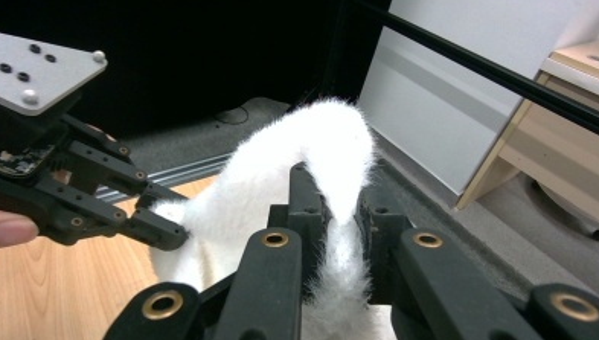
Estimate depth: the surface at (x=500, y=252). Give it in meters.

1.340 meters.

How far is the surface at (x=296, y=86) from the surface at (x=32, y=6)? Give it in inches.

46.4 inches.

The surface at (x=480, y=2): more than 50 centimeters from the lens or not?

Yes.

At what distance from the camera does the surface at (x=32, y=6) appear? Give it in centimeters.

102.2 centimeters.

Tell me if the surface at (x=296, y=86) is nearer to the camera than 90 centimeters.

No.

